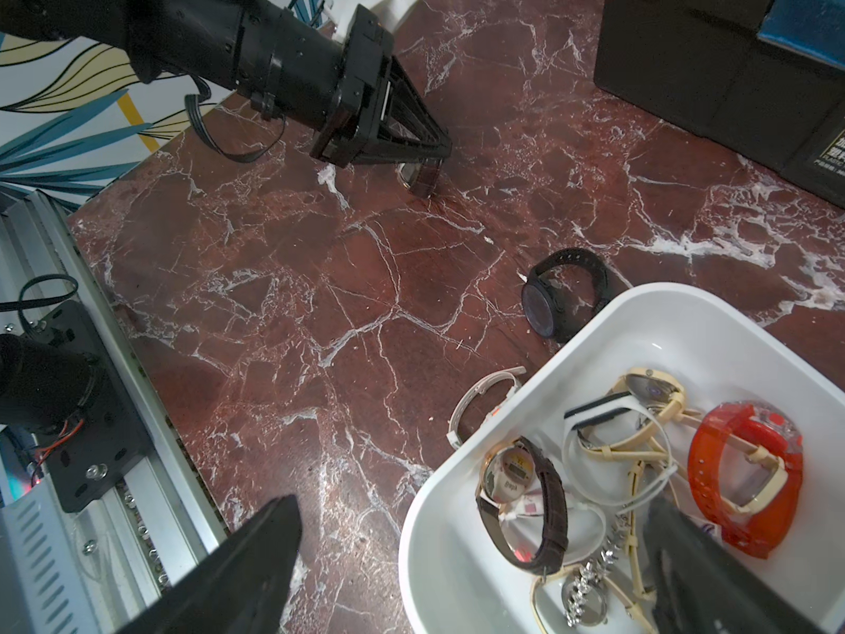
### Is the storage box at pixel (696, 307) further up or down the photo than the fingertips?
In the photo, the storage box at pixel (696, 307) appears further up.

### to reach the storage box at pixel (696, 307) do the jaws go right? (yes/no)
yes

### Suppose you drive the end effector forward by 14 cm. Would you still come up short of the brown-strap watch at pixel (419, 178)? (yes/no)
yes

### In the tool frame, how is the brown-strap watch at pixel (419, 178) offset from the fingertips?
It's 4.4 cm left, 4.4 cm up and 28.1 cm forward.

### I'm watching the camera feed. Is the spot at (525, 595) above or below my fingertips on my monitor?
The spot at (525, 595) appears below the fingertips in the 2D image.

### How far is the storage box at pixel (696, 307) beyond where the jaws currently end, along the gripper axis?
14.4 cm forward.

